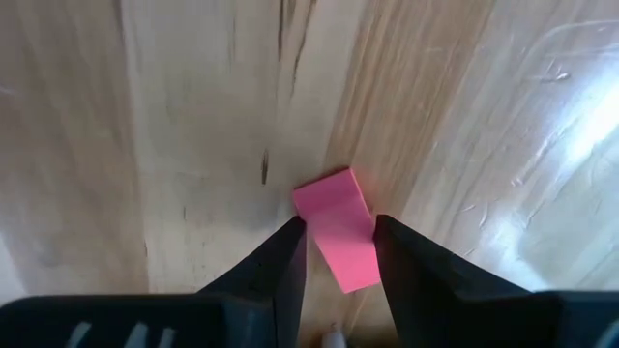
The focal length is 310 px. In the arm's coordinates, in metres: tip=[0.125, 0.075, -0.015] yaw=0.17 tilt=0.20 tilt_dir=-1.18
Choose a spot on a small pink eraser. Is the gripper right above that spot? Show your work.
Small pink eraser: pixel (330, 202)
Where the gripper would land: (345, 228)
Offset right in the picture ~ -0.006 m
Offset up in the picture ~ 0.013 m
Picture right, in the arm's axes = (cos(yaw), sin(yaw)) = (cos(0.17), sin(0.17)) = (0.986, 0.169)
Picture up, in the arm's axes = (-sin(yaw), cos(yaw)) = (-0.169, 0.986)
Move = offset right * picture right + offset up * picture up = -0.006 * (0.986, 0.169) + 0.013 * (-0.169, 0.986) = (-0.008, 0.012) m
New position = tip + move = (0.125, 0.075) + (-0.008, 0.012) = (0.117, 0.087) m
Distance to move = sqrt((-0.008)**2 + 0.012**2) = 0.014 m
Lined up (within 0.02 m)? 0.014 < 0.02, so yes
